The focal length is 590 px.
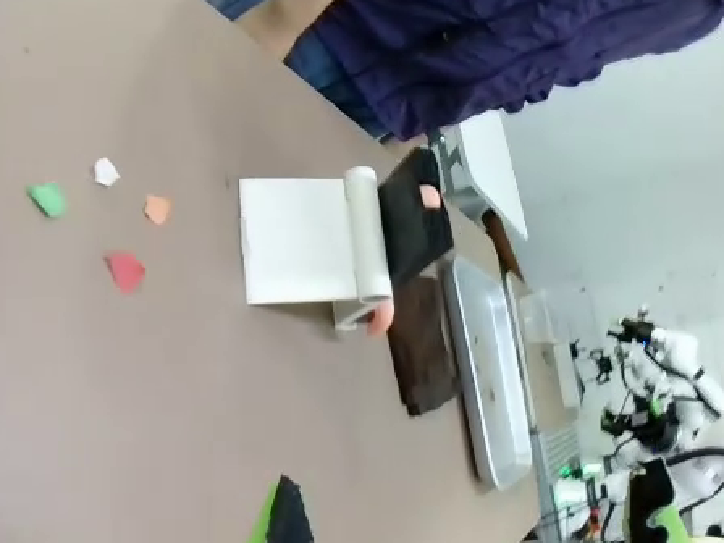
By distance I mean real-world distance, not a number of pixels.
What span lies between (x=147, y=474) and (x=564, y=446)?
2457 mm

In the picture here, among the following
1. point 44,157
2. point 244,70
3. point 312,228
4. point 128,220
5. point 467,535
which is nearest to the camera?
point 44,157

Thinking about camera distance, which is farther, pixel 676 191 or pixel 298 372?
pixel 676 191

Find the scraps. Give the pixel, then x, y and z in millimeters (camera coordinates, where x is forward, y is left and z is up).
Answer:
[157,209], at (371, 135, 41)

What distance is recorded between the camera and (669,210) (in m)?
3.665

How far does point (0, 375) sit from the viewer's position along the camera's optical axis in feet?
0.795

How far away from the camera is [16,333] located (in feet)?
0.841

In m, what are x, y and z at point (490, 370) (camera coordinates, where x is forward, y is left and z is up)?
(0.990, -0.221, -0.172)

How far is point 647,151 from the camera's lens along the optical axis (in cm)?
347.2

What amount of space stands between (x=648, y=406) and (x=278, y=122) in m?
0.870

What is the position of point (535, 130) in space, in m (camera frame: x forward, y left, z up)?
(3.345, -1.026, 0.856)

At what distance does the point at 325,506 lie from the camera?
451mm

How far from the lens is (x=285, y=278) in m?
0.444

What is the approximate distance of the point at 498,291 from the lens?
1.103 metres

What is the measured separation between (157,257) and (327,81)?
18.47 inches

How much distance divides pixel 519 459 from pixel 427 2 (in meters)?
0.768

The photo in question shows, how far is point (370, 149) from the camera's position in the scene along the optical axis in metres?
0.736

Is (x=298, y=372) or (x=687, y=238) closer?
(x=298, y=372)
